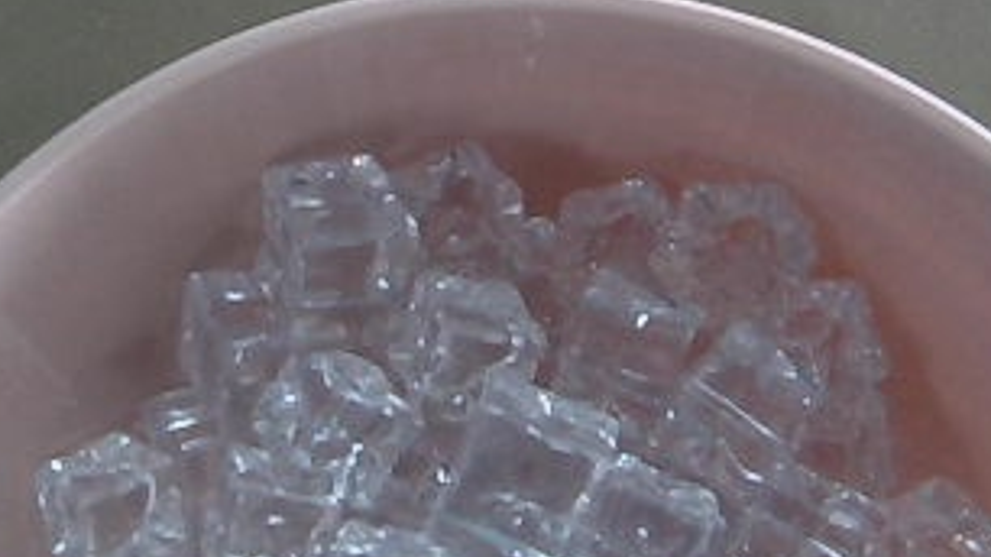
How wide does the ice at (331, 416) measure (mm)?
23 mm.

